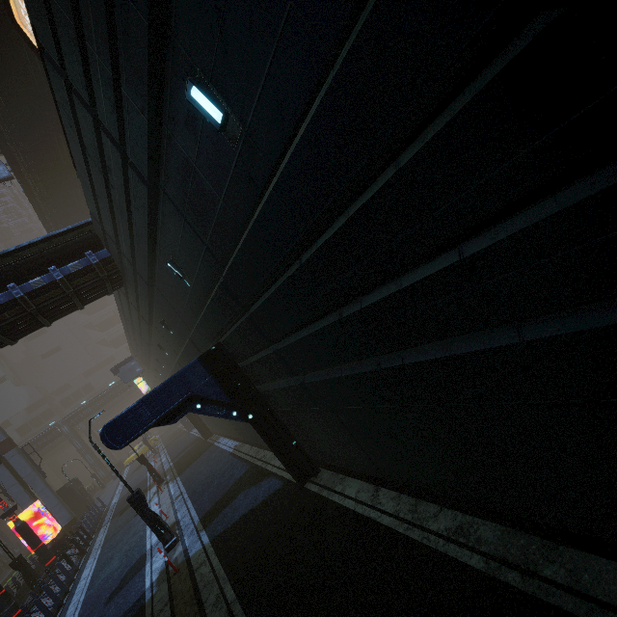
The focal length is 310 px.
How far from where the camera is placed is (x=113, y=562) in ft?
47.1

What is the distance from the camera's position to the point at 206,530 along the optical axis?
1086 cm

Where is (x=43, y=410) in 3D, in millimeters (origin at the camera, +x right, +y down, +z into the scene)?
(-67499, 25942, 78688)

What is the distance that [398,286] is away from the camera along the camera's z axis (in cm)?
340

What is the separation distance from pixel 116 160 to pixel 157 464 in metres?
31.4

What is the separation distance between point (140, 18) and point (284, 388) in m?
6.92

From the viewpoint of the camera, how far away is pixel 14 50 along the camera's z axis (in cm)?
1561

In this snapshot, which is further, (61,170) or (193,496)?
(61,170)

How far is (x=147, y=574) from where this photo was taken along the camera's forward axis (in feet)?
36.1

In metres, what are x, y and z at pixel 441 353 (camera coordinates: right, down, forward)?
(1.51, 0.51, 3.52)

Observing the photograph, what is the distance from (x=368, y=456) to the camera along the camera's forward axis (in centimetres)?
702

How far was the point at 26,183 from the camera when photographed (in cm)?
2342

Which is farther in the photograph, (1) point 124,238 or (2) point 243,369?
(1) point 124,238

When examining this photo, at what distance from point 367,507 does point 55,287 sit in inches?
523

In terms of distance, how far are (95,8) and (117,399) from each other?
75.4 meters

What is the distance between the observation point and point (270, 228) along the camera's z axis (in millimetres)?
4379

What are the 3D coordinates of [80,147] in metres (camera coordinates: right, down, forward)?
(-6.02, -4.24, 8.15)

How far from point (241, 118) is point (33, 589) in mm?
27249

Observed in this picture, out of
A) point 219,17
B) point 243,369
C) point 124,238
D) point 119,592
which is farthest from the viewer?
point 119,592

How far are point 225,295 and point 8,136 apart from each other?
915 inches

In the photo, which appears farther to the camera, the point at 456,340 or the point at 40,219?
the point at 40,219

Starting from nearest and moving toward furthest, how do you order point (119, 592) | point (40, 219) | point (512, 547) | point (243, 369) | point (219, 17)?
point (219, 17)
point (512, 547)
point (243, 369)
point (119, 592)
point (40, 219)

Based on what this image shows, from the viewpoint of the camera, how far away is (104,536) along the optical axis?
19531 millimetres
